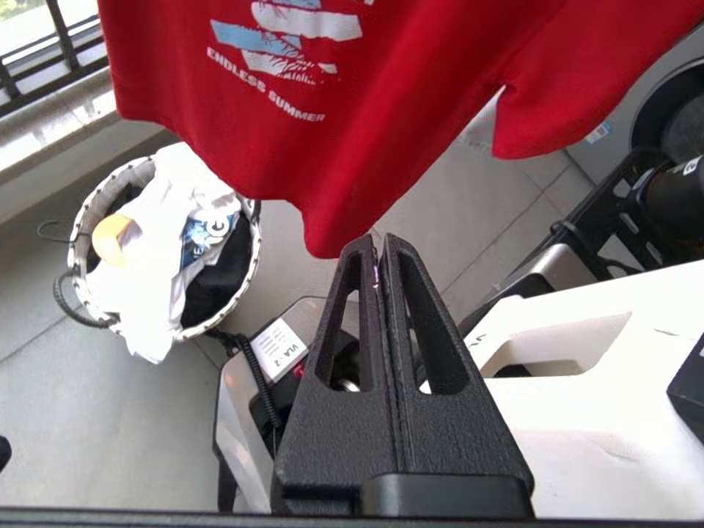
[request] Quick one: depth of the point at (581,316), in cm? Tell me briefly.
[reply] The estimated depth of the point at (581,316) from the camera is 35.6 cm.
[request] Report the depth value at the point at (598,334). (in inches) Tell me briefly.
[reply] The point at (598,334) sits 13.8 in from the camera.
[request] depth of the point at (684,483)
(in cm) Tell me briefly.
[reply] From the viewpoint of this photo, the point at (684,483) is 22.0 cm away.
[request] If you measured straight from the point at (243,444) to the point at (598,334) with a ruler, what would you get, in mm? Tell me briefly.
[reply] The straight-line distance between the point at (243,444) and the point at (598,334) is 701 mm.
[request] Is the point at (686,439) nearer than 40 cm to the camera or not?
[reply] yes
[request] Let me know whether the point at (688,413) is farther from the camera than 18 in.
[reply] no
